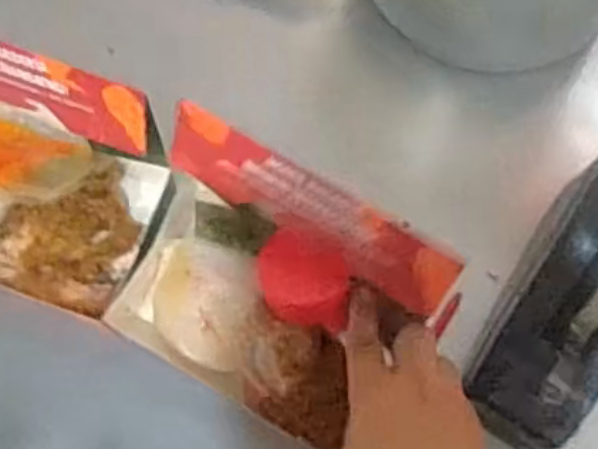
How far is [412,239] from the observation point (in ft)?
1.439

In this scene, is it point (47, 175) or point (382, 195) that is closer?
point (47, 175)

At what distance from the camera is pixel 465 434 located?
44.7cm

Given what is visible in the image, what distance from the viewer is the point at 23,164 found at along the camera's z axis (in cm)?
54.7

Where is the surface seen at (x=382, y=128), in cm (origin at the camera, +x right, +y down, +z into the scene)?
(8.7, -9.9, 88.8)

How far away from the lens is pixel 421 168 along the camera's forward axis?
34.81 inches

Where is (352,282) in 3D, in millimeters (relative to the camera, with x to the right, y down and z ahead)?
(32, 34, 508)

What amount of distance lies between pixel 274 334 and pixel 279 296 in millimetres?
29

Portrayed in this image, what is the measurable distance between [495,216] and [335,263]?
1.301 ft

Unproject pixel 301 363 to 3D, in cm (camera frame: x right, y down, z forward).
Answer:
(0.2, 8.7, 53.3)

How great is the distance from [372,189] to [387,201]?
0.065 ft

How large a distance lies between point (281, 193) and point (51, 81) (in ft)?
0.477

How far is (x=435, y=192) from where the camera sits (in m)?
0.890

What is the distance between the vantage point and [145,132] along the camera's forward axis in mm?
483

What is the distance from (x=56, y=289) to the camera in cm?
55.2

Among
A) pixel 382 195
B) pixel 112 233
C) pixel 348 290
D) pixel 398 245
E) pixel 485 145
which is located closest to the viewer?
pixel 398 245

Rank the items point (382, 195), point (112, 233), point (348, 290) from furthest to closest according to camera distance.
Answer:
point (382, 195), point (112, 233), point (348, 290)

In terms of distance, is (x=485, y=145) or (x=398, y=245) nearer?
(x=398, y=245)

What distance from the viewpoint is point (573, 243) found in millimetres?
527

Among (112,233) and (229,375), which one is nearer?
(229,375)

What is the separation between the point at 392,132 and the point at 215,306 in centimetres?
40.9

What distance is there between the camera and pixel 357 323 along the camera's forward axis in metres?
0.500
